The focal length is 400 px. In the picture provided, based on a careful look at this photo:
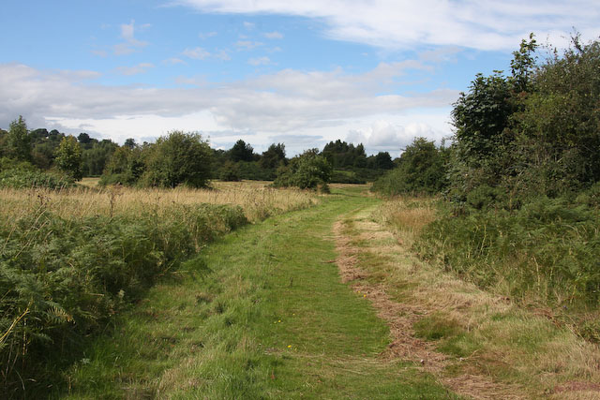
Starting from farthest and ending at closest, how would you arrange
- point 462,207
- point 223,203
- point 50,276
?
point 223,203, point 462,207, point 50,276

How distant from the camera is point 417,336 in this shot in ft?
20.8

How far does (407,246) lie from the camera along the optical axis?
1199 cm

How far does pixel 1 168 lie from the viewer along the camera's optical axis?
3241 centimetres

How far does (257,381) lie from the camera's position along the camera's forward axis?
4539mm

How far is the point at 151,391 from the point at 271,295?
12.9 feet

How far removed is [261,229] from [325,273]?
6.50 meters

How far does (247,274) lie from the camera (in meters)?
9.26

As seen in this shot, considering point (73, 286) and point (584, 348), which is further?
point (73, 286)

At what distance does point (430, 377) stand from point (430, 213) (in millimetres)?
10426

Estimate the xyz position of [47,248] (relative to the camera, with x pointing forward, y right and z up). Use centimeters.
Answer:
(612, -383, -74)

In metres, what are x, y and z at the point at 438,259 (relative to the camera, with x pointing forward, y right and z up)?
(9.99, 3.42, -1.46)

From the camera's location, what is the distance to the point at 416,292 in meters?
8.09

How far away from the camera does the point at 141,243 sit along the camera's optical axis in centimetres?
876

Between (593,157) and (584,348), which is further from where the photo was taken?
(593,157)

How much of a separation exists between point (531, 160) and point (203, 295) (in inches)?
413

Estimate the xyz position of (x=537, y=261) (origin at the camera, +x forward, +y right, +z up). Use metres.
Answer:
(7.58, 4.46, -1.16)

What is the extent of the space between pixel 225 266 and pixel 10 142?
173 ft

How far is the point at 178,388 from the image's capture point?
4281 millimetres

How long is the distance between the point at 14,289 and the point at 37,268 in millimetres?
1178

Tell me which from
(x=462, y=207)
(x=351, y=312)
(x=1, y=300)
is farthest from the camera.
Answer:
(x=462, y=207)

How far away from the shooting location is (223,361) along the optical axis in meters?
4.85
